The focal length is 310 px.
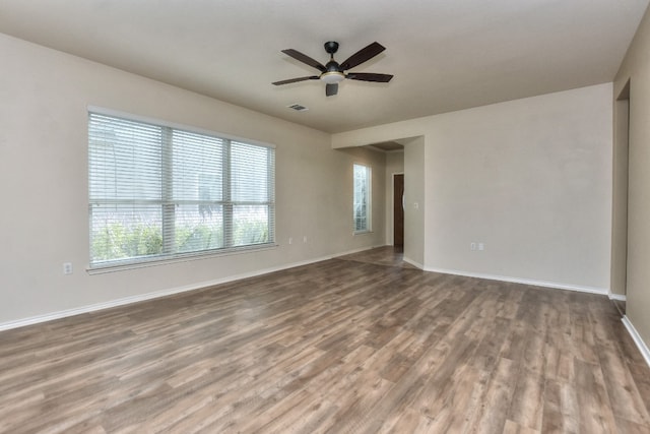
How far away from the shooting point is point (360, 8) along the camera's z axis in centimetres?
246

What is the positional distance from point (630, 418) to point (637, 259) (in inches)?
68.8

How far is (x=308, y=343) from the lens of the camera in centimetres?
267

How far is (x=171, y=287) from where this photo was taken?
4176mm

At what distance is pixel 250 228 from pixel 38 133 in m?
2.90

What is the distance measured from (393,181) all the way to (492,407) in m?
7.18

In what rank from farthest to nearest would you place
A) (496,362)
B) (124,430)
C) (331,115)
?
(331,115) → (496,362) → (124,430)

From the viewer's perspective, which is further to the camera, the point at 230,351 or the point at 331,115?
the point at 331,115

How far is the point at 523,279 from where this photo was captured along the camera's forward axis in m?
4.69

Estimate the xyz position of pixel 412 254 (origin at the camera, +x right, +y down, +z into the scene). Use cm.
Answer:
(177, 76, 620)

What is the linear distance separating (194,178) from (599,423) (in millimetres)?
4694

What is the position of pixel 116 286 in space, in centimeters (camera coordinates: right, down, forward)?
(-249, 83, 366)

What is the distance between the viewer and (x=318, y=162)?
655 cm

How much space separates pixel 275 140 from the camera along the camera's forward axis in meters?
5.61

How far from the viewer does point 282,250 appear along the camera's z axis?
5.77 metres

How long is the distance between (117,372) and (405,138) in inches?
214

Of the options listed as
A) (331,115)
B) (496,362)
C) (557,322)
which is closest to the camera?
(496,362)

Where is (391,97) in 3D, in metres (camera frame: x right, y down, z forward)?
(0.98, -1.76, 4.50)

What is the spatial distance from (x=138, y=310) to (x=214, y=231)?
1.56 metres

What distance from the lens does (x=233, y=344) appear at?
2.66 meters

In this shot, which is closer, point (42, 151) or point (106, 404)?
point (106, 404)

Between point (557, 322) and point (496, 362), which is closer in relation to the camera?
point (496, 362)

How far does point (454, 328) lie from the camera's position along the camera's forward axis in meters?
2.97
